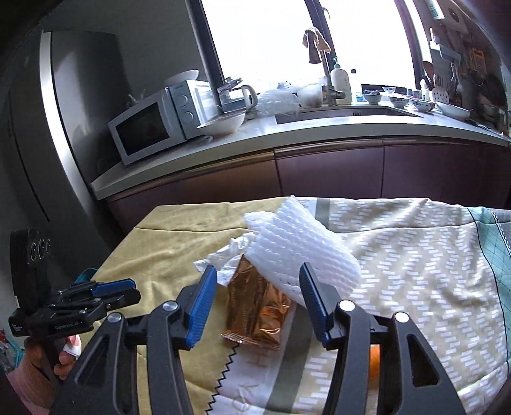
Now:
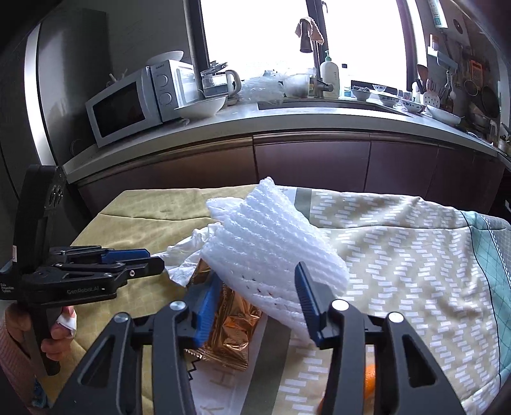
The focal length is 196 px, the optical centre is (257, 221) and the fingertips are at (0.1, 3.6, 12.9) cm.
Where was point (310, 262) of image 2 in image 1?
[328, 260]
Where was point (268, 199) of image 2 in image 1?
[293, 213]
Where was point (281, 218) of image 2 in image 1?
[304, 226]
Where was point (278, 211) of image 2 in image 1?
[301, 221]
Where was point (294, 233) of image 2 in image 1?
[314, 238]
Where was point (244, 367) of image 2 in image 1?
[277, 348]
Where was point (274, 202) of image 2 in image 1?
[298, 214]
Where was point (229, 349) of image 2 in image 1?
[265, 333]
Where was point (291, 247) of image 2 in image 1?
[312, 248]
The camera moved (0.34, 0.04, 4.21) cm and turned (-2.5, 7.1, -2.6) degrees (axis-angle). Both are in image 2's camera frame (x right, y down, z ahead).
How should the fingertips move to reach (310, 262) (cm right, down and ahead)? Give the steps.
In image 1: (328, 260)
Lens distortion: too large to triangulate
Estimated depth ≈ 12.8 cm
Right of the camera ≈ 3.6 cm
Down from the camera ≈ 2.8 cm
From the fingertips = (right, down, depth) − fingertips = (3.6, 2.8, 12.8) − (0.1, 3.6, 12.9) = (3.5, -0.8, -0.1) cm
If I closed now, would that point be between the fingertips? maybe
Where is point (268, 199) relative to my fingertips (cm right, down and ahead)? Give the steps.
In image 1: (293, 213)
Lens distortion: small
Without the rotation = (293, 213) rotated by (2.5, -7.1, 2.6) degrees = (269, 206)
Shift in y = 206 − 199 = 7 px, too small to triangulate
Estimated depth ≈ 12.2 cm
Right of the camera = (x − centre x) × depth ÷ focal length = (268 − 257) × 12.2 ÷ 196 = 0.7 cm
Down from the camera = (y − centre y) × depth ÷ focal length = (199 − 221) × 12.2 ÷ 196 = -1.4 cm
From the fingertips = (right, down, depth) − fingertips = (0.7, -1.4, 12.2) − (0.1, 3.6, 12.9) = (0.6, -5.0, -0.7) cm
If I closed now, would that point be between the fingertips? no
